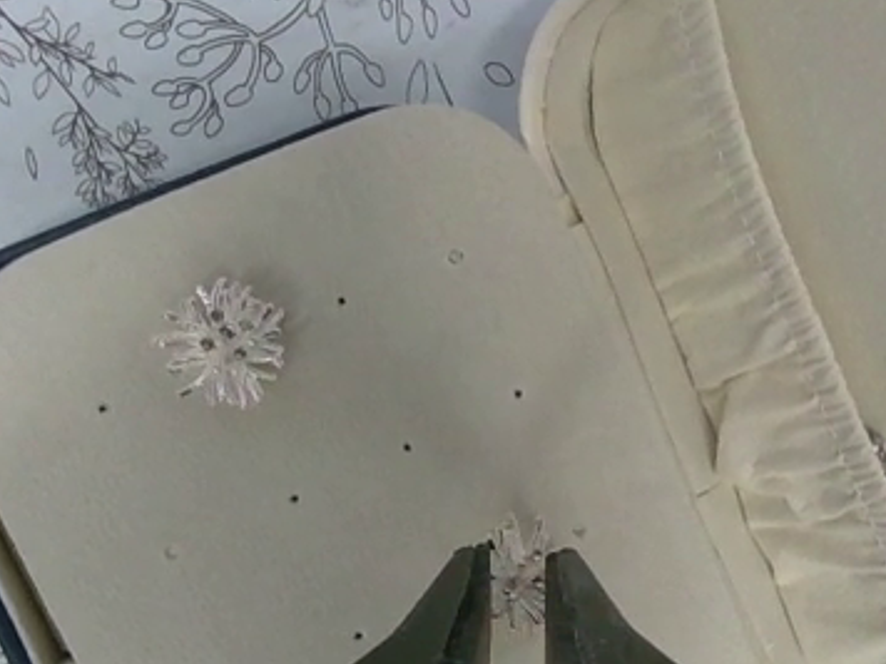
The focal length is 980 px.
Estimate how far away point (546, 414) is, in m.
0.166
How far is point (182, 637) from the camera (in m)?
0.155
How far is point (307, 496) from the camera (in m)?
0.159
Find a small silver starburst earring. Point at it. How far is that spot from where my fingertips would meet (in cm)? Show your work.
Where the fingertips would meet: pixel (519, 573), depth ≈ 14.9 cm
Small silver starburst earring: pixel (225, 339), depth ≈ 15.1 cm
Forward = object depth - fingertip depth = 15.1 - 14.9 = 0.2 cm
Right of the fingertips ≈ -4.6 cm
Down from the fingertips ≈ -3.6 cm
Total distance = sqrt(forward^2 + right^2 + down^2) = sqrt(0.2^2 + (-4.6)^2 + (-3.6)^2) = 5.8 cm
